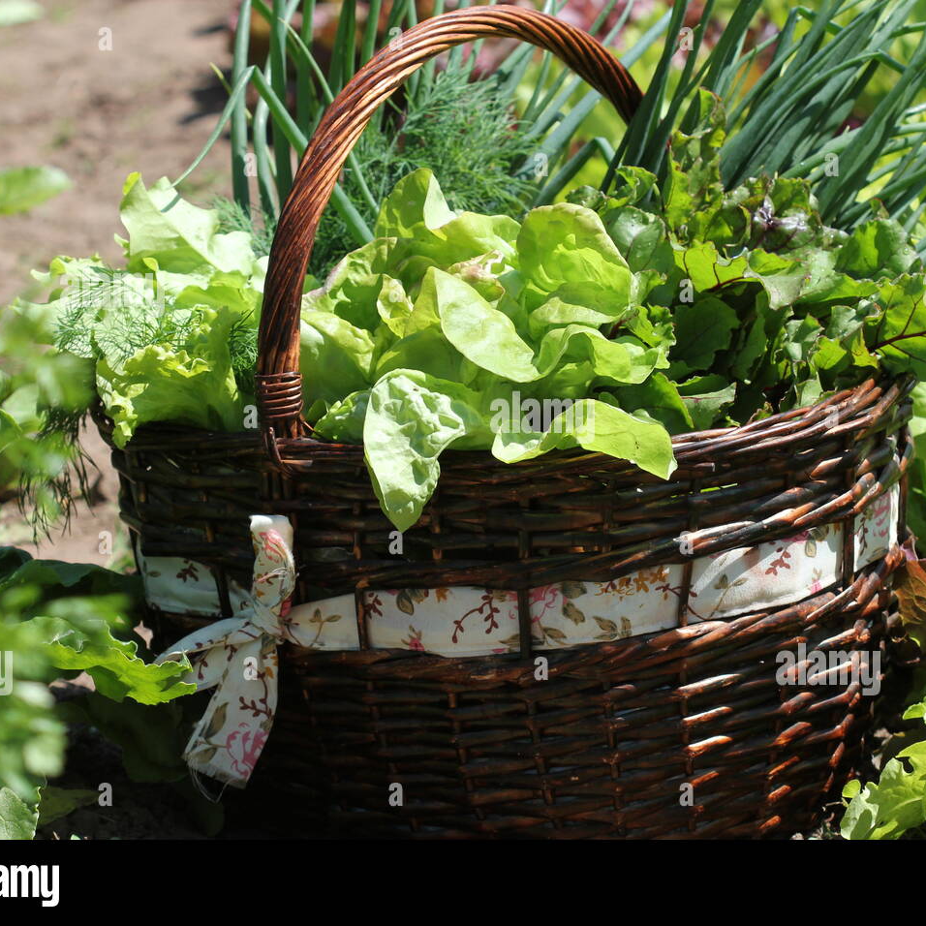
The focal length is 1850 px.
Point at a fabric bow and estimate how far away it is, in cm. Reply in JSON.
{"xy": [247, 661], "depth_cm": 91.8}
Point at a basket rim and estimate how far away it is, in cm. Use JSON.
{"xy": [555, 461], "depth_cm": 86.0}
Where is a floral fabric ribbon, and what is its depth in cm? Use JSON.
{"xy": [462, 619], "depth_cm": 89.2}
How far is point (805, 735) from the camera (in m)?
0.968
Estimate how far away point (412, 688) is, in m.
0.918
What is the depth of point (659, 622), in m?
0.900
